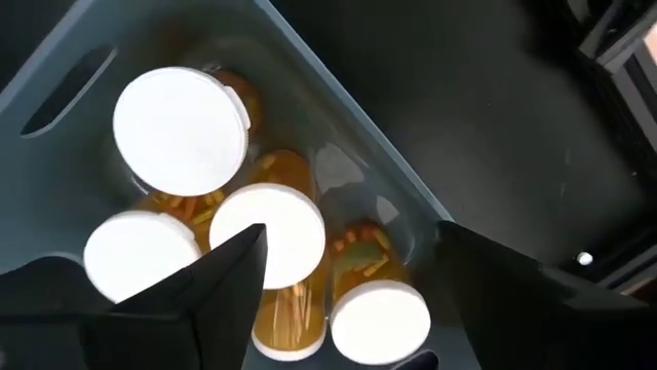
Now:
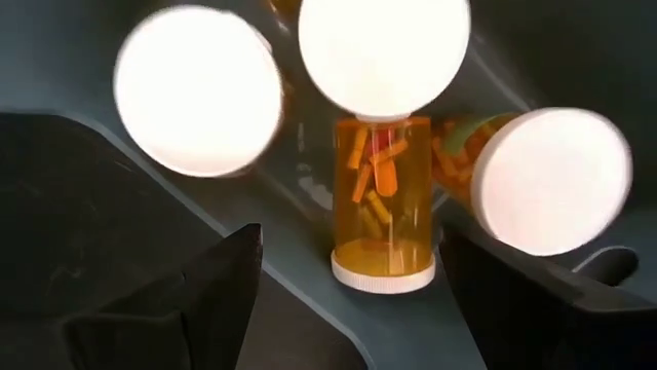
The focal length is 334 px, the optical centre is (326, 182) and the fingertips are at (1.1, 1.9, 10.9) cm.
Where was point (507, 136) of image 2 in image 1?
[355, 297]
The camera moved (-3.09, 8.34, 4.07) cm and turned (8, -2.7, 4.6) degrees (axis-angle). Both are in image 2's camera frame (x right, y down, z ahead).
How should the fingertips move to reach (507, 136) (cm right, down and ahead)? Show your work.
Match in image 1: (355, 297)
Lens distortion: small
With the camera's turn undone = (355, 297) rotated by (-8, 2.7, -4.6) degrees = (385, 349)
Disparity in y = 349 - 136 = 213 px
Pixels from centre = 349 - 182 = 167 px
Depth = (focal length * move down - pixels from centre * move ahead) / disparity = (334 * 8.34 - 167 * 4.07) / 213 = (2785.56 - 679.69) / 213 = 2105.87 / 213 = 9.9 cm
Right of the camera = (x - centre x) * depth / focal length = (507 - 326) * 9.9 / 334 = 5.4 cm
Down from the camera = (y - centre y) * depth / focal length = (136 - 182) * 9.9 / 334 = -1.4 cm
From the fingertips = (right, down, depth) - fingertips = (5.4, -1.4, 9.9) - (1.1, 1.9, 10.9) = (4.3, -3.3, -1.0) cm
Between the fingers? no
